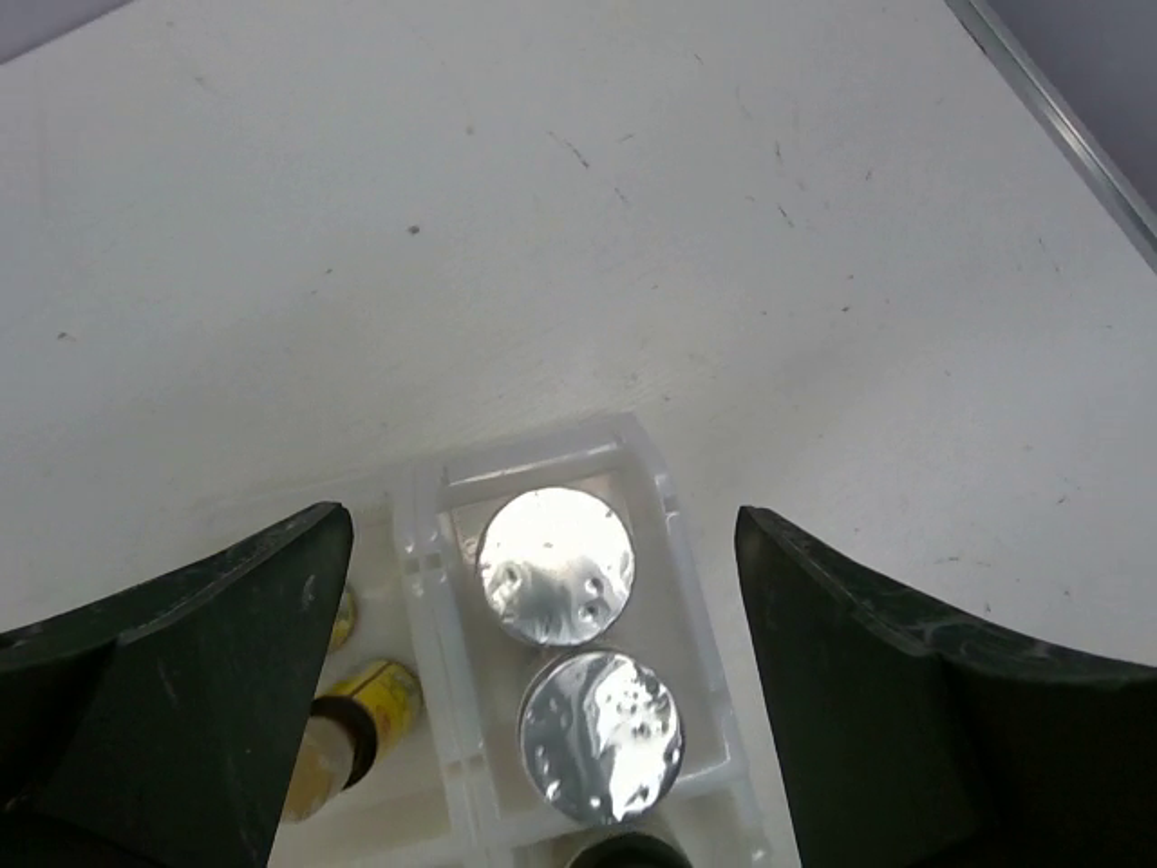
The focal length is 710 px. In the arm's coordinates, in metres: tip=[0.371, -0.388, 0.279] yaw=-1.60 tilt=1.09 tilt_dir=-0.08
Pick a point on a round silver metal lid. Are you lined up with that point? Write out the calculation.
Round silver metal lid: pixel (555, 556)
Going straight down, the gripper lands at: (521, 547)
Offset right in the image: about 0.012 m
Offset up in the image: about -0.003 m
Image right, in the arm's axes = (cos(yaw), sin(yaw)) = (cos(-1.60), sin(-1.60)) = (-0.029, -1.000)
Image up, in the arm's axes = (-sin(yaw), cos(yaw)) = (1.000, -0.029)
Move = offset right * image right + offset up * image up = 0.012 * (-0.029, -1.000) + (-0.003) * (1.000, -0.029) = (-0.003, -0.012) m
Goal = tip + move = (0.371, -0.388) + (-0.003, -0.012) = (0.368, -0.400) m
Distance to move = sqrt((-0.003)^2 + (-0.012)^2) = 0.012 m
Lined up (within 0.02 m)? 0.012 < 0.02, so yes
